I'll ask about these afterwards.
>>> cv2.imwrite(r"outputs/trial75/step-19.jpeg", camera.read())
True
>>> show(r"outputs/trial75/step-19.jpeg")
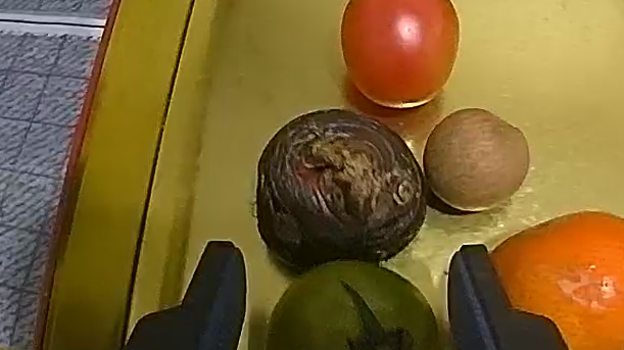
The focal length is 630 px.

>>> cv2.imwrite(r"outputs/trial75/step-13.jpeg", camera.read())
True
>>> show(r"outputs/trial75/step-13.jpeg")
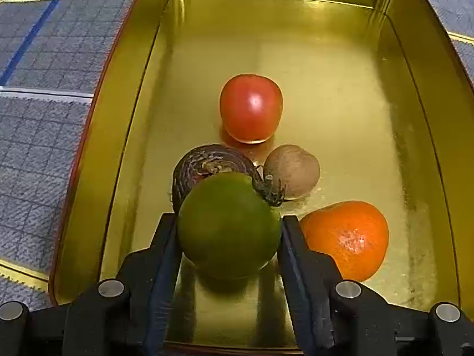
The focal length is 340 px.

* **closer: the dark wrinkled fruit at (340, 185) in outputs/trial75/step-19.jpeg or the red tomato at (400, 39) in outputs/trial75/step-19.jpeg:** The dark wrinkled fruit
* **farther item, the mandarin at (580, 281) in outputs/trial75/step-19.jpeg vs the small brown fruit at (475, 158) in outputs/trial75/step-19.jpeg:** The small brown fruit
